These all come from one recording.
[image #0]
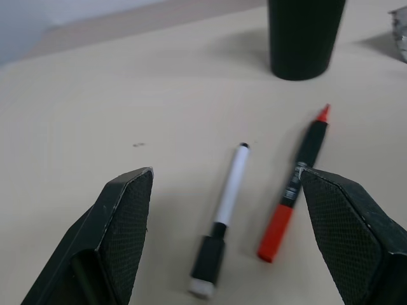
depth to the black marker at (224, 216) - 15 cm
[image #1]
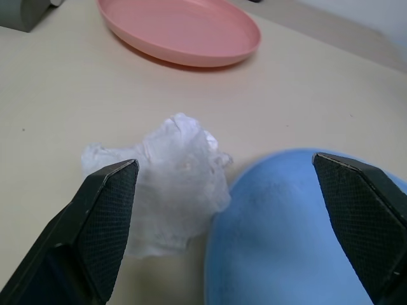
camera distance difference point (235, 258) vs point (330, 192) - 4 cm
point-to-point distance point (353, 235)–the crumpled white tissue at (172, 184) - 7 cm
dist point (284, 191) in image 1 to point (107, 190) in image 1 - 13 cm
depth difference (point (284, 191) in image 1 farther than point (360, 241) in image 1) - 10 cm
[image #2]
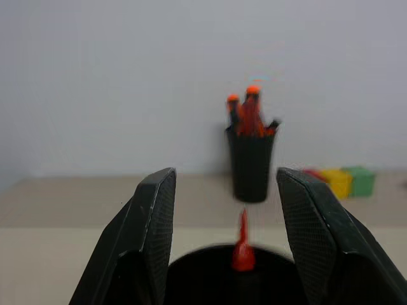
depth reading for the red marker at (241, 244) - 13 cm
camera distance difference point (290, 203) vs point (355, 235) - 3 cm
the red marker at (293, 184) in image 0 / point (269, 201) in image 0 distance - 2 cm
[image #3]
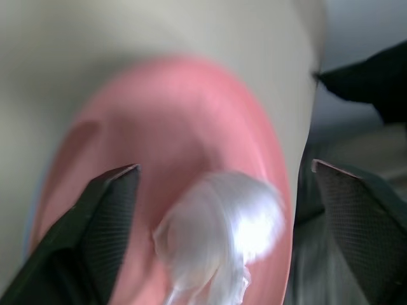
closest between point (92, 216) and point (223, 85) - Point (92, 216)
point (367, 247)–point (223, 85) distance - 15 cm
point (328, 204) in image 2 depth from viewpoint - 7 cm
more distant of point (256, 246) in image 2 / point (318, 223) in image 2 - Point (256, 246) in image 2
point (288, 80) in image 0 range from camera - 25 cm
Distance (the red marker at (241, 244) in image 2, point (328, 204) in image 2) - 7 cm
